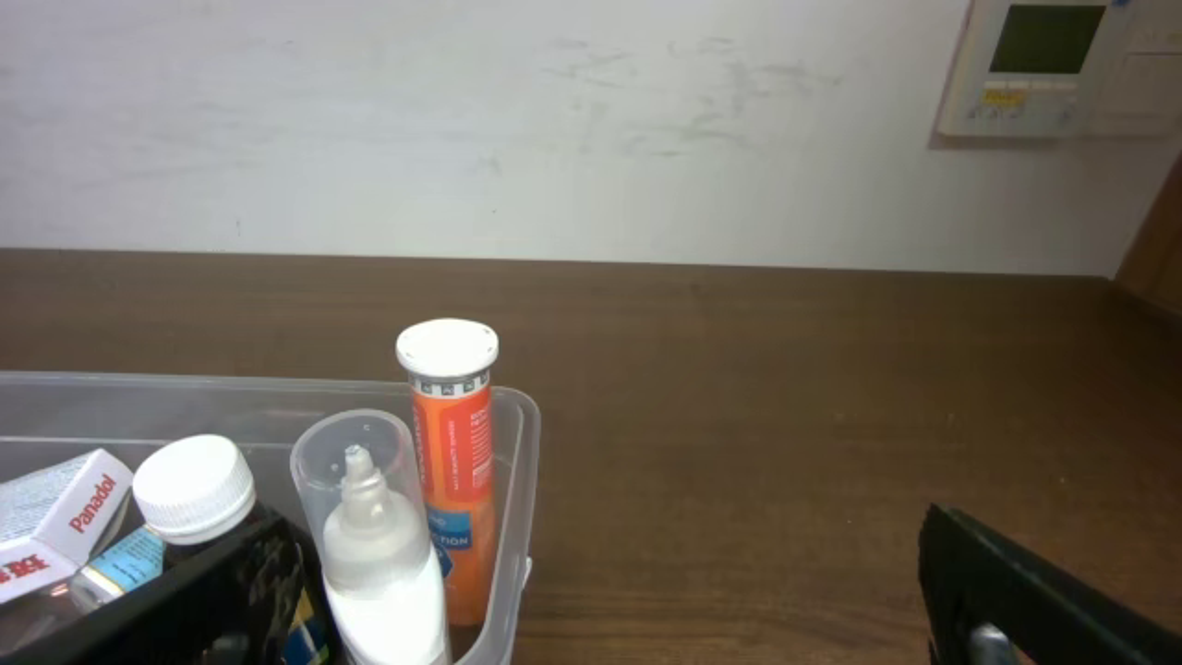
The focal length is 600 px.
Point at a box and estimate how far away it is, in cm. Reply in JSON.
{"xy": [60, 501], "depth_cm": 23.6}
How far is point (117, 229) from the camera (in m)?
0.611
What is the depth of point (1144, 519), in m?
0.332
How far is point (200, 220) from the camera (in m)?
0.606
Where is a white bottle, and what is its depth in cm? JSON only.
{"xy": [383, 580], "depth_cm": 15.5}
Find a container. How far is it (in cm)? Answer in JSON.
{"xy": [71, 414], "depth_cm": 25.8}
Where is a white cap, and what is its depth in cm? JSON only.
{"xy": [194, 481], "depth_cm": 18.2}
